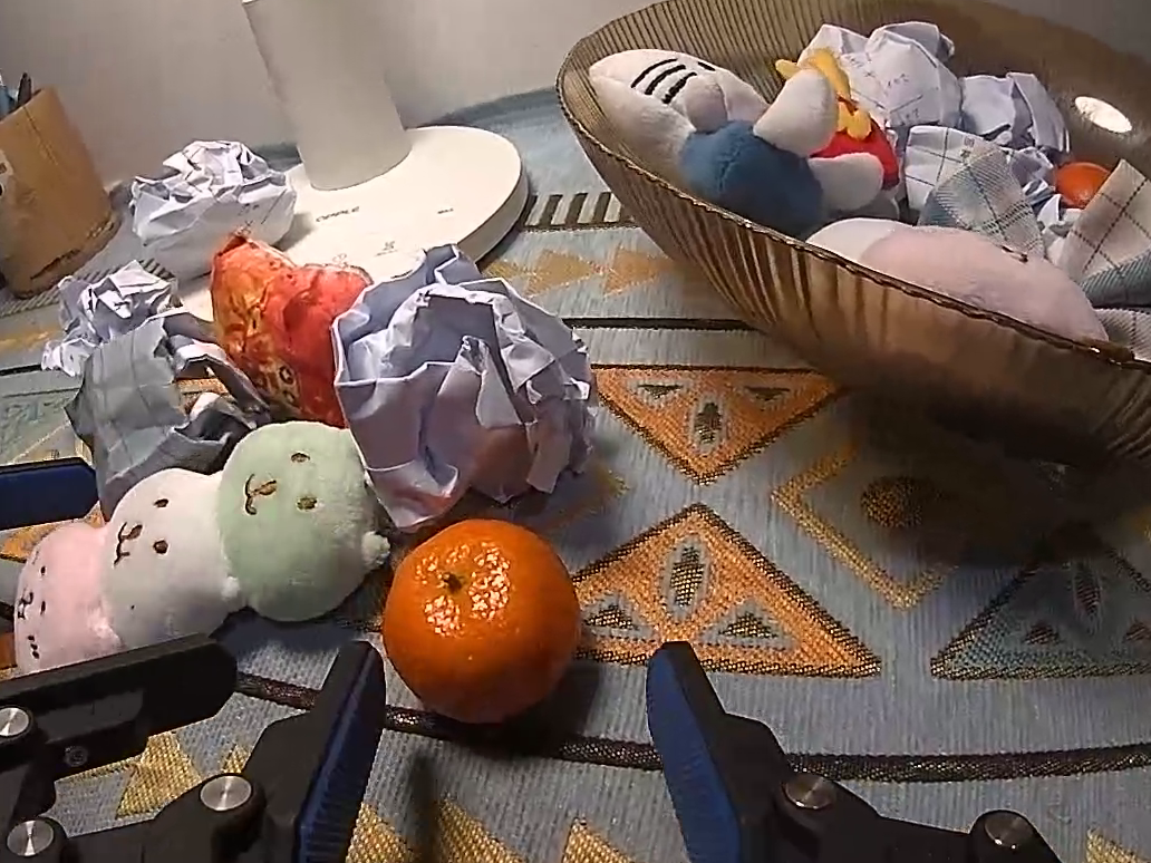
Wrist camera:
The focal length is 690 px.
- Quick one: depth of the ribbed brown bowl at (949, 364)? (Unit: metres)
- 0.094 metres
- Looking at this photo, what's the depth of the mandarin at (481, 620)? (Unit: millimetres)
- 119 millimetres
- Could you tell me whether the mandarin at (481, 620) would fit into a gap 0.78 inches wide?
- nope
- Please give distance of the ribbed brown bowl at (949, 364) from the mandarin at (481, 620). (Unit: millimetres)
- 91 millimetres
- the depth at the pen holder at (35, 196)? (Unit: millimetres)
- 326 millimetres
